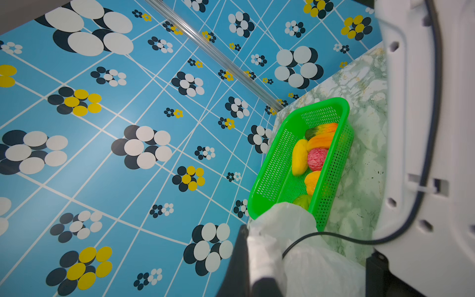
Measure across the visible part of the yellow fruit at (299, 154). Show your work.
True span ≈ 10.6 cm
Endpoints: (299, 140), (299, 175)
Span in the image = 175 − 140 = 35 px
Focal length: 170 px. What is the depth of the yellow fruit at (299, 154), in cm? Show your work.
Distance = focal length × true span / span in the image = 170 × 10.6 / 35 = 51.5 cm
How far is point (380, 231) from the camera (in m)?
0.117
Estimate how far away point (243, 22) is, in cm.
71.8
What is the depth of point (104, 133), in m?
0.530
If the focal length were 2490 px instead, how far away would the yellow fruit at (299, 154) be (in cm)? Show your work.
Distance = focal length × true span / span in the image = 2490 × 10.6 / 35 = 754.1 cm
